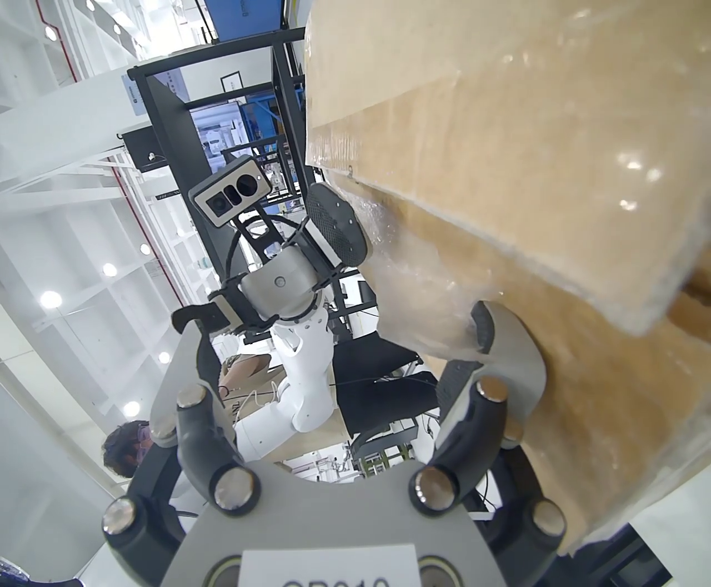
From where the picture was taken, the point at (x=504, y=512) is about sixty-eight millimetres away.
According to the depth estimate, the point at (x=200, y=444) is sixty-seven millimetres from the camera.
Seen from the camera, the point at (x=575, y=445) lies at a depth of seventy-seven millimetres.
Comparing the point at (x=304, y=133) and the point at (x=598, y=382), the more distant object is the point at (x=304, y=133).
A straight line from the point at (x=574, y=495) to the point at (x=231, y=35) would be four thousand one hundred ninety-seven millimetres long.
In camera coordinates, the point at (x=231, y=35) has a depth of two thousand six hundred eighty-seven millimetres.
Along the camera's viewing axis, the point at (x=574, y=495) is eighty millimetres out.
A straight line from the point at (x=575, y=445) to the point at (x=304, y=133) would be seven hundred seventy-three millimetres long.
